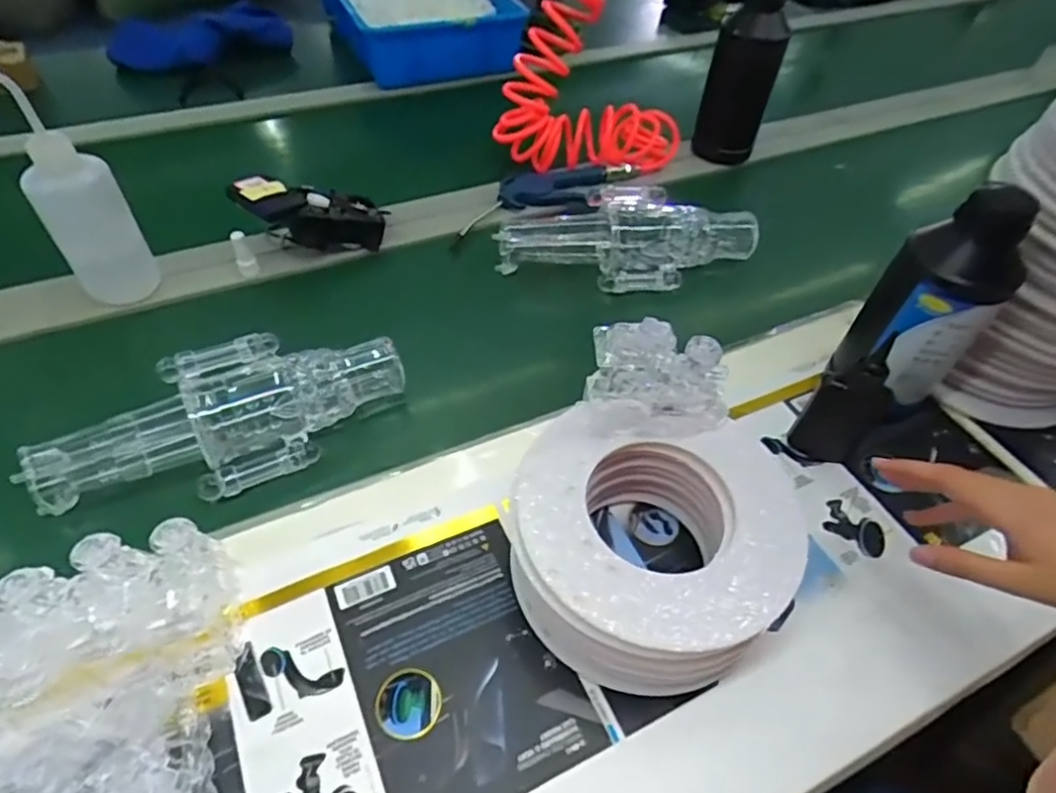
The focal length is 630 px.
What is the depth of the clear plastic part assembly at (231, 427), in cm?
53.5
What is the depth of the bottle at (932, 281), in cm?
51.9
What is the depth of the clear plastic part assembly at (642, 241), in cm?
71.1
